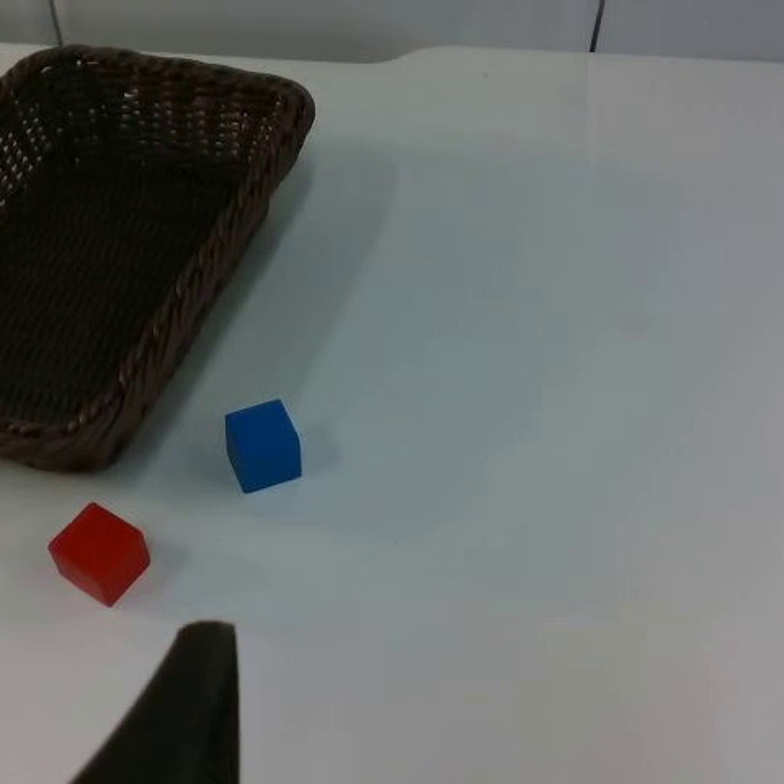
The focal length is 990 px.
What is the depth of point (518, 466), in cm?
48.4
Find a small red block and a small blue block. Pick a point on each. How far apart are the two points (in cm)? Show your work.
Small red block: pixel (102, 554), depth: about 43.0 cm
Small blue block: pixel (265, 456), depth: about 46.4 cm
Offset across the image: about 8.1 cm
Depth offset = 46.4 - 43.0 = 3.4 cm
Straight-line distance = sqrt(offset across the image^2 + depth offset^2) = sqrt(8.1^2 + 3.4^2) = 8.8 cm
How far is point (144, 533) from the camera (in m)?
0.467
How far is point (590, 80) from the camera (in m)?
0.695
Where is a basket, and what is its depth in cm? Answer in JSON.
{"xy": [10, 302], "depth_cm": 55.8}
